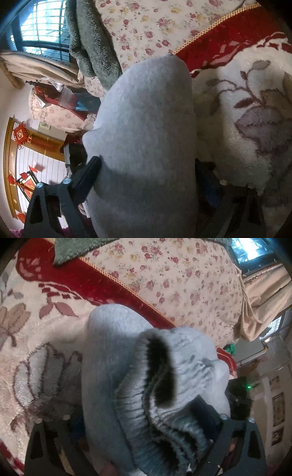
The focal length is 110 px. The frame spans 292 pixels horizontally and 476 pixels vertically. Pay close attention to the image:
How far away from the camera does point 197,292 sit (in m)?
0.36

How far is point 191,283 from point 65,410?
49.9cm

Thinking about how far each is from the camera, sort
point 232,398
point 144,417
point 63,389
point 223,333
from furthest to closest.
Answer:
point 223,333, point 232,398, point 63,389, point 144,417

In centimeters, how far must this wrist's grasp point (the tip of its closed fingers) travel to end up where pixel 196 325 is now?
45.3

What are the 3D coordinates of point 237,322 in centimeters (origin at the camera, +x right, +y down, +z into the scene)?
(66.7, -28.0, 56.8)

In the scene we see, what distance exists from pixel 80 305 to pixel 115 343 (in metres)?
0.17

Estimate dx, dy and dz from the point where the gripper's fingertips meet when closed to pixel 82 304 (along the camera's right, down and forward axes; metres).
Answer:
(-0.130, -0.152, 0.056)

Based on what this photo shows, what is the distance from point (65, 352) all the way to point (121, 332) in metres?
0.09

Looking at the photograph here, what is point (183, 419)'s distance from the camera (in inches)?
2.68

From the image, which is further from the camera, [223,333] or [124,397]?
[223,333]

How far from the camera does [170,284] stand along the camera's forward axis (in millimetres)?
308

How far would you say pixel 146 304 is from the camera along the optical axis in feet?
1.05

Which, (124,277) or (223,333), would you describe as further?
(223,333)

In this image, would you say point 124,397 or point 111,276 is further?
point 111,276

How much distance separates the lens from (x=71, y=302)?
16.8cm

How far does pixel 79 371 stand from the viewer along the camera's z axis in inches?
4.71

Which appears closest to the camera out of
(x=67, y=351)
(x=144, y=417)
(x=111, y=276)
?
(x=144, y=417)

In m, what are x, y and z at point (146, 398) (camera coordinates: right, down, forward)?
(0.000, 0.023, 0.066)

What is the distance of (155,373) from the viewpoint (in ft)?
0.23

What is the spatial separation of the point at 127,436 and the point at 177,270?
0.44 metres

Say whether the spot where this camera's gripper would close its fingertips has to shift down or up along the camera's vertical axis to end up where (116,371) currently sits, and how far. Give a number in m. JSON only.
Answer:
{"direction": "up", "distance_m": 0.027}

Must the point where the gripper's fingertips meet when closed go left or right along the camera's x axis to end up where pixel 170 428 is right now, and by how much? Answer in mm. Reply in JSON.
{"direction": "right", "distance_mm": 17}

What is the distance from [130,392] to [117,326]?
0.201 feet

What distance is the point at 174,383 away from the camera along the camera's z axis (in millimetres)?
65

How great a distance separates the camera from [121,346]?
0.292ft

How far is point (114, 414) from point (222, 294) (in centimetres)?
65.1

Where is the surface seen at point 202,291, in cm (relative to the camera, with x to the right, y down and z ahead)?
(24.6, -30.0, 36.4)
